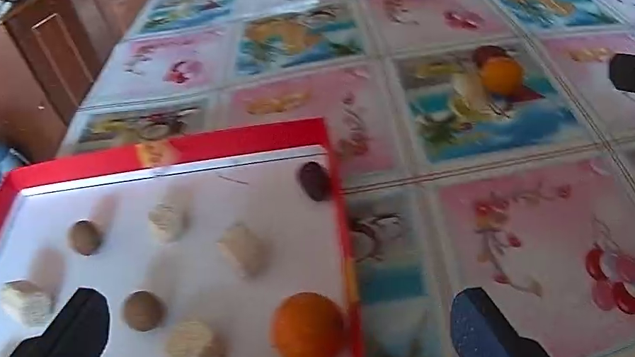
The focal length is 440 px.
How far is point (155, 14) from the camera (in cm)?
56.4
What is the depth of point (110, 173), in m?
0.310
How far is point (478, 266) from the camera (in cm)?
20.8
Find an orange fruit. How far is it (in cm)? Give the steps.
Pixel: (308, 328)
Endpoints: (271, 327), (345, 334)
Span in pixels = sqrt((345 - 271)^2 + (334 - 327)^2) = 74 px
Physical span: about 3.2 cm
Depth = focal length * physical span / span in pixels = 440 * 3.2 / 74 = 19.0 cm
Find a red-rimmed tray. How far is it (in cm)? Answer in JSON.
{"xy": [233, 175], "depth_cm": 29.2}
